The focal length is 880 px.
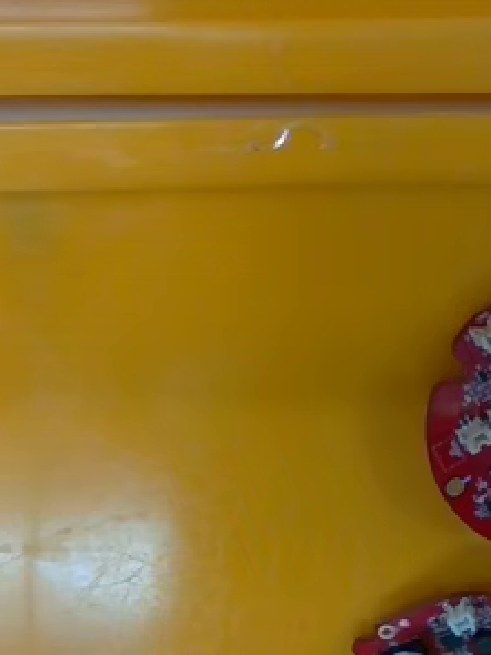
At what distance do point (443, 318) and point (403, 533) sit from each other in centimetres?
7.7

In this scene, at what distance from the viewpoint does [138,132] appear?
178 millimetres

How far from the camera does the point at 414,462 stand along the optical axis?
0.941ft

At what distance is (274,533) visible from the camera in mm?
295

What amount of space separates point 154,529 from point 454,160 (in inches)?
6.54

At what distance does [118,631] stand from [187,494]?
0.06 metres

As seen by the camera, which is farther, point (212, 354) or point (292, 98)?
point (212, 354)

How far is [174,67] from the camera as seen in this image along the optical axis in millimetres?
175

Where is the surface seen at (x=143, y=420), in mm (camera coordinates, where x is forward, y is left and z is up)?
(277, 32, -29)

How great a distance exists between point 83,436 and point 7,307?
0.160 ft

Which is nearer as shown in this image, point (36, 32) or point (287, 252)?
point (36, 32)

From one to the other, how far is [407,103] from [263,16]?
3.6cm

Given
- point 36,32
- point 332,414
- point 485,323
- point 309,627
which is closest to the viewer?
point 36,32

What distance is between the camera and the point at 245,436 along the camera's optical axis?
28.0cm

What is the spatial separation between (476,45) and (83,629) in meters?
0.23

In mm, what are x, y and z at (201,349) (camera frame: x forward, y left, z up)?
(268, 14, -7)

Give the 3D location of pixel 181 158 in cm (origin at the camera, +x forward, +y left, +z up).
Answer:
(18.1, 1.4, 3.5)

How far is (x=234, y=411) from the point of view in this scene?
27.7 centimetres

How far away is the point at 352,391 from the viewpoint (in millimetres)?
276

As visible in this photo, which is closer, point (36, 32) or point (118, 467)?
point (36, 32)

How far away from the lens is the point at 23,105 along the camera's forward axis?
0.18 meters

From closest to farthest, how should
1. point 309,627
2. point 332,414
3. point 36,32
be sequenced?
point 36,32
point 332,414
point 309,627

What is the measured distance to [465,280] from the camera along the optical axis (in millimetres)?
263
